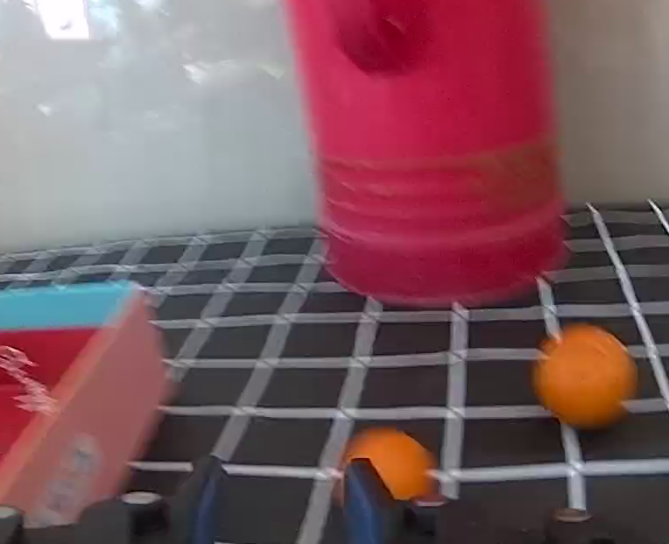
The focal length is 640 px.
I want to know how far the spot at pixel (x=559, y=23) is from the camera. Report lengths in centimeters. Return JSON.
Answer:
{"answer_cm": 40}
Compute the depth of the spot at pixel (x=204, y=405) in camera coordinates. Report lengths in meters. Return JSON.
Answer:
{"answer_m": 0.29}
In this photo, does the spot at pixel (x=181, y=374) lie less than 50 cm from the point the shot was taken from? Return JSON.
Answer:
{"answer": true}
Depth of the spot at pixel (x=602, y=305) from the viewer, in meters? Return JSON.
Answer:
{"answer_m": 0.32}
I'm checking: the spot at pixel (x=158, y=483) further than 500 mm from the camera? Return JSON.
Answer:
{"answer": false}
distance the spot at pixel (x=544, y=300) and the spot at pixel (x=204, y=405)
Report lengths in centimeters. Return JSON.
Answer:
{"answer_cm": 18}
